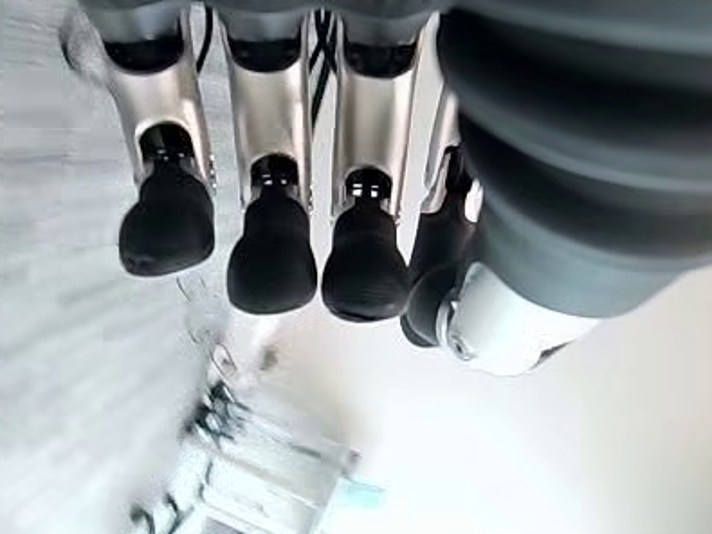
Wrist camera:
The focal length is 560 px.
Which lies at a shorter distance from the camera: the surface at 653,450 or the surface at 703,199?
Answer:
The surface at 703,199 is nearer the lens.
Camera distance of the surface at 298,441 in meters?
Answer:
Estimated at 1.94 meters.
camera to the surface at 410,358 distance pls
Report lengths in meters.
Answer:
The depth is 1.83 meters.
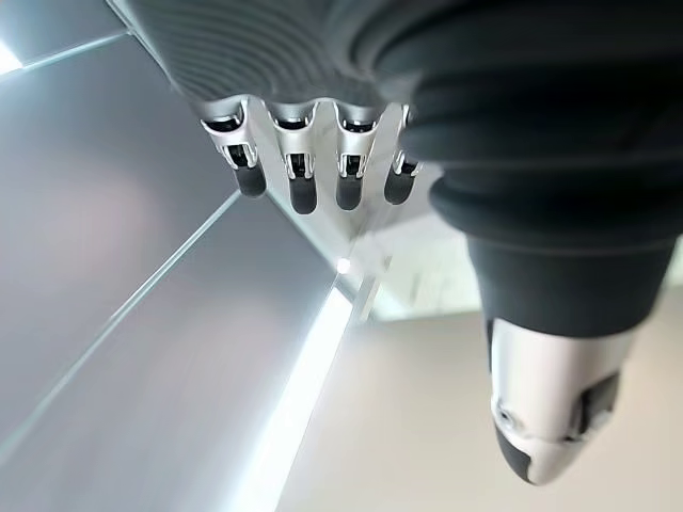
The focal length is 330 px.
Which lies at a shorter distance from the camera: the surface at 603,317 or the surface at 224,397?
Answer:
The surface at 603,317 is nearer the lens.
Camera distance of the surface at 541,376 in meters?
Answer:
Estimated at 0.09 meters.
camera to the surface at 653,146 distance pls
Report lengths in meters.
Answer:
The depth is 0.05 meters.
